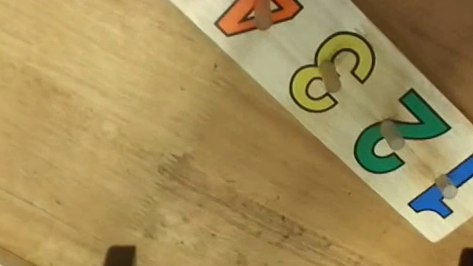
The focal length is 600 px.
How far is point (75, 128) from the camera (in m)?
0.310
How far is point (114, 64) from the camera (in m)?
0.292
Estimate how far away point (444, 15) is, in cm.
26.5
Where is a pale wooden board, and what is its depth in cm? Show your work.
Pixel: (271, 53)
Edges: (276, 98), (359, 9)
Size in the image = √((359 - 276)² + (98 - 9)²) = 122 px
Real size ≈ 5.5 cm
Distance = focal length · real size / size in the image = 600 · 5.5 / 122 = 27.0 cm
